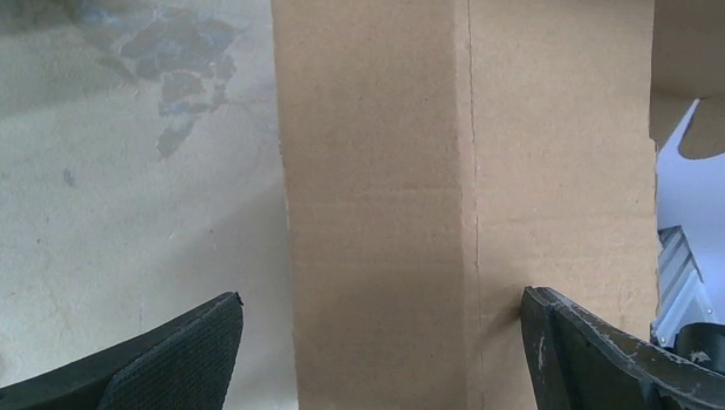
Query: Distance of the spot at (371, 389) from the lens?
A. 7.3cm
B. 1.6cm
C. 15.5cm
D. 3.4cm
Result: C
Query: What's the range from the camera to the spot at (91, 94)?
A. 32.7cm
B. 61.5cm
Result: A
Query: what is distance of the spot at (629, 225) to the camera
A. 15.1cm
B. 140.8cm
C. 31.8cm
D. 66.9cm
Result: A
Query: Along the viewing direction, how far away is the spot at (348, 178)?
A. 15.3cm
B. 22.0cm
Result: A
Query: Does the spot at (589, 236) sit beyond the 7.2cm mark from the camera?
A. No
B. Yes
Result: B
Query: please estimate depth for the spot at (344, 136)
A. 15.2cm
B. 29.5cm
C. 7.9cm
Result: A
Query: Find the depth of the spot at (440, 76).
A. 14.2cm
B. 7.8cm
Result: A
